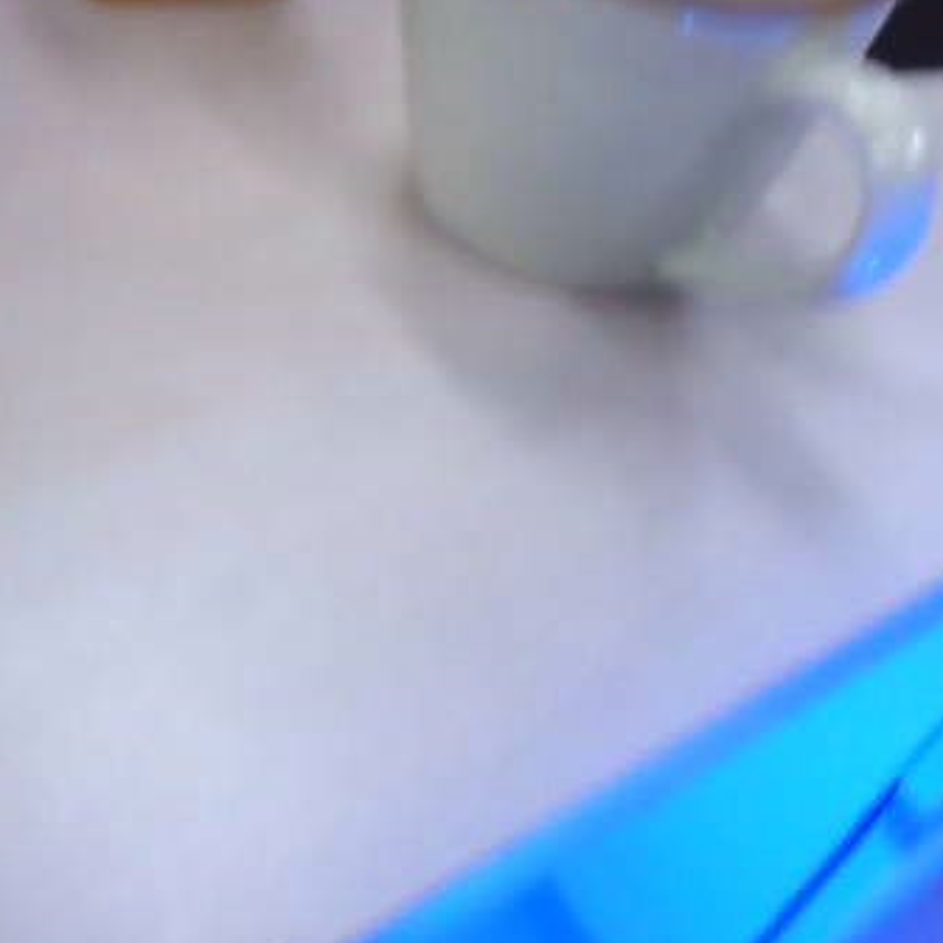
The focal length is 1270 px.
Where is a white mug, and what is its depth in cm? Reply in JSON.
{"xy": [602, 127], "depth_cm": 23.5}
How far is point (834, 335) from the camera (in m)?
0.282
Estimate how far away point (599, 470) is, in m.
0.244
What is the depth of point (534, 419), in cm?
25.0
